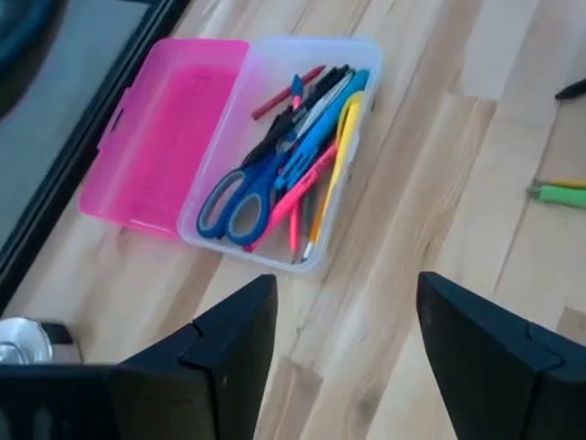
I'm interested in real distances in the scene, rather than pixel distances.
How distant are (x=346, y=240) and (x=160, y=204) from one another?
19.9 centimetres

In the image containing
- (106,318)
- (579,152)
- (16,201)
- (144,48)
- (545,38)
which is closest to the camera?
(579,152)

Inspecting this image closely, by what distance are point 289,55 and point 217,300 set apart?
24.6 centimetres

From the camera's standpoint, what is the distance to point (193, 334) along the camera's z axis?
7.1 centimetres

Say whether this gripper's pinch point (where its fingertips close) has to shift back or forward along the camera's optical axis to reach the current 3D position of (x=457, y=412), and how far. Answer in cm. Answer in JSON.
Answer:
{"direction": "back", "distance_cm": 2.7}

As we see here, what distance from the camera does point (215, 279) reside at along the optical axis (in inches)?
14.19

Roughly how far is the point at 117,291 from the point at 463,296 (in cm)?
37.9

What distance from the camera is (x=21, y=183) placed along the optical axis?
78.54 inches

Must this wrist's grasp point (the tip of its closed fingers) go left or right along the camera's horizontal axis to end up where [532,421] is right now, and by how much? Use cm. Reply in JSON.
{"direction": "right", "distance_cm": 2.1}

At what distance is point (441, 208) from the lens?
30.8 centimetres

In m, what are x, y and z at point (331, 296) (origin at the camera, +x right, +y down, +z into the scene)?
(0.031, 0.061, 0.316)

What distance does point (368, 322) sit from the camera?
0.979 ft

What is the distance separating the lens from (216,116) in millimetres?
424

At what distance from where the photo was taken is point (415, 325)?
0.934ft

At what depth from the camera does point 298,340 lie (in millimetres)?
313

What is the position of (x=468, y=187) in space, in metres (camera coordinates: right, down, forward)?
(0.139, -0.026, 0.306)

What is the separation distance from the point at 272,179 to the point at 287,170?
0.049 ft

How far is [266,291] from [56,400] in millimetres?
59

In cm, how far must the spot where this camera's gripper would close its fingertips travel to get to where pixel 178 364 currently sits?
5.8

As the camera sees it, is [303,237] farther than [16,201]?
No

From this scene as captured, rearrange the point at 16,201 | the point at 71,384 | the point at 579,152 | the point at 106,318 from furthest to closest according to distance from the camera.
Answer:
1. the point at 16,201
2. the point at 106,318
3. the point at 579,152
4. the point at 71,384

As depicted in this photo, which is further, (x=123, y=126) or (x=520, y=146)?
(x=123, y=126)

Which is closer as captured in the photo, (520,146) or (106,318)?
(520,146)

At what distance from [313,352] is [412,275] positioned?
9.7cm

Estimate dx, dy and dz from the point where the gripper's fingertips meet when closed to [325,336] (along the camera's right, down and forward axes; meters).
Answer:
(0.010, 0.071, 0.198)

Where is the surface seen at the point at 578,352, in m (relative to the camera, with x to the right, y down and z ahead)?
(0.046, 0.021, 0.060)

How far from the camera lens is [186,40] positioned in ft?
1.46
